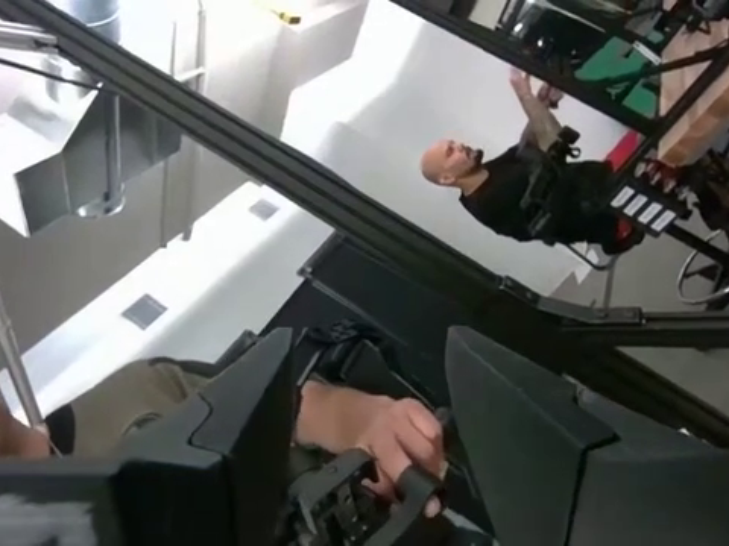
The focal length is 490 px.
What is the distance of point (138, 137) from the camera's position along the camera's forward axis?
7.550 ft

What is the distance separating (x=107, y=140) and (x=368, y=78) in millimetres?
2138

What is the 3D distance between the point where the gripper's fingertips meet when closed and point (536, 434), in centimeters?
4.3

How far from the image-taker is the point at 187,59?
3012 mm

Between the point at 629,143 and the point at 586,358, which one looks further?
the point at 629,143

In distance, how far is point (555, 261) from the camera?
376.4cm

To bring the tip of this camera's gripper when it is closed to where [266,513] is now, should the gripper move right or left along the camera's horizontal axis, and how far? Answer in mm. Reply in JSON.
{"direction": "left", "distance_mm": 19}

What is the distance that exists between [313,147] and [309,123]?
19.3 centimetres

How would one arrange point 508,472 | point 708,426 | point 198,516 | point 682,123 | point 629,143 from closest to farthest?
point 198,516 → point 508,472 → point 708,426 → point 682,123 → point 629,143

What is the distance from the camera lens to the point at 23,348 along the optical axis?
3.072 meters

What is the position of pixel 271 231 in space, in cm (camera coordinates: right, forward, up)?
(-76.6, 399.0, 34.2)

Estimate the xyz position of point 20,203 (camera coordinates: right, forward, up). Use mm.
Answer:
(-1382, 1884, 278)

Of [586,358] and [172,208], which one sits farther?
[172,208]

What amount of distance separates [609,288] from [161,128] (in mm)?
2911

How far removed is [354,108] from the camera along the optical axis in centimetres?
377.9

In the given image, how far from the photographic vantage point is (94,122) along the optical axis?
1981mm

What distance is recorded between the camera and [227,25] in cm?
313.0

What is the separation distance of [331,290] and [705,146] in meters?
2.126

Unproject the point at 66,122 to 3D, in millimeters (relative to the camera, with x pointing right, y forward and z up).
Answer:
(-1203, 1901, 610)

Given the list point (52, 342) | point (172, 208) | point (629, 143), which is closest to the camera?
point (629, 143)

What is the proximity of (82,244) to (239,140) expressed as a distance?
3092 millimetres

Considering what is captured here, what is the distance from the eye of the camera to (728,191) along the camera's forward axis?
1912 millimetres

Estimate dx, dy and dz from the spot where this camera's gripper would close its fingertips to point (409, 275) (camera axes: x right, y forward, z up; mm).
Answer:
(37, 347, 16)

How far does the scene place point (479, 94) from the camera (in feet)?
11.416

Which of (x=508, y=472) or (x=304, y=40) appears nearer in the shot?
(x=508, y=472)

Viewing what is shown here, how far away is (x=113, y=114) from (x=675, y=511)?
2.398 m

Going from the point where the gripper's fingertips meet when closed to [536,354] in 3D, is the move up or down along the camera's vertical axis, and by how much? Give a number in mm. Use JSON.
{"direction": "down", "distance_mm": 53}
